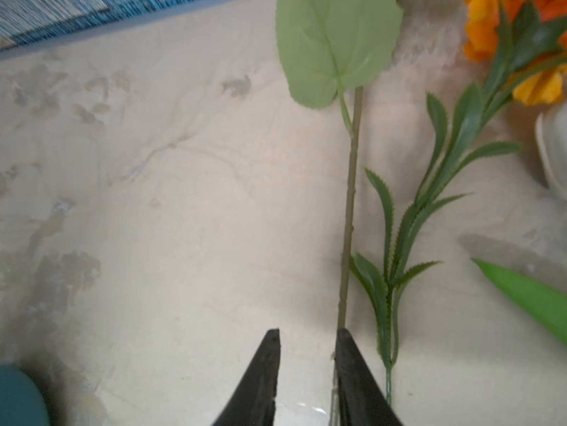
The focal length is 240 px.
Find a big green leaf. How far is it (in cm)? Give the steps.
Position in the image: (336, 37)
Opposite edges: (279, 54), (391, 54)
Size in pixels = 391 - 279 = 112 px
Real size ≈ 6.8 cm
Distance from the camera = focal length * real size / size in pixels = 240 * 6.8 / 112 = 14.6 cm
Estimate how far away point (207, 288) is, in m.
0.147
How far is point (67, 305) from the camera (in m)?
0.168
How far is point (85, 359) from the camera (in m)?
0.158
